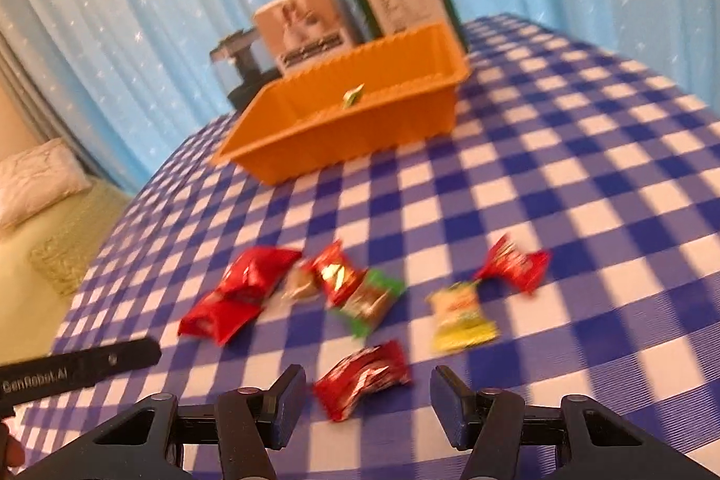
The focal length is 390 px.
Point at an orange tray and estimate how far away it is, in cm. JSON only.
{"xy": [348, 127], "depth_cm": 34.2}
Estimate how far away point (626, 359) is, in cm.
15.0
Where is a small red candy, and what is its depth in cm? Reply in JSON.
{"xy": [361, 379], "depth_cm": 18.3}
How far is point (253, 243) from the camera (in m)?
0.352
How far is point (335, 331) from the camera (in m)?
0.238
